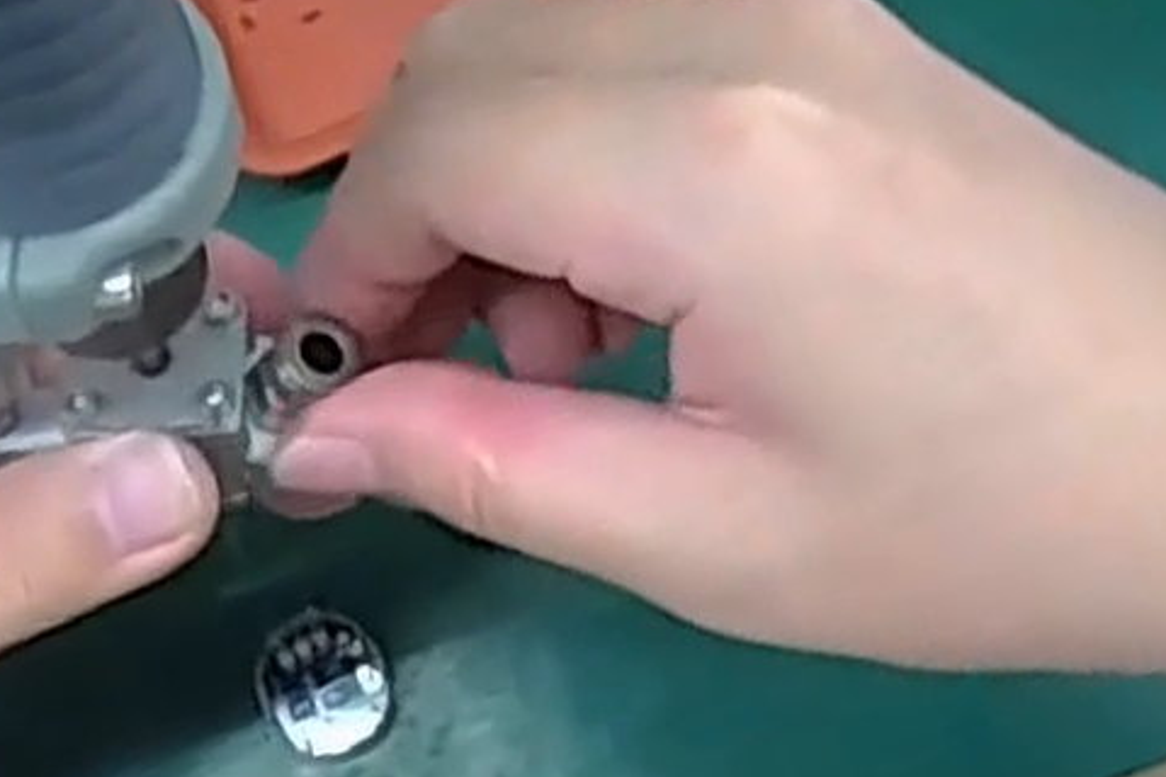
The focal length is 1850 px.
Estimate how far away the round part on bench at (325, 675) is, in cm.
37.6
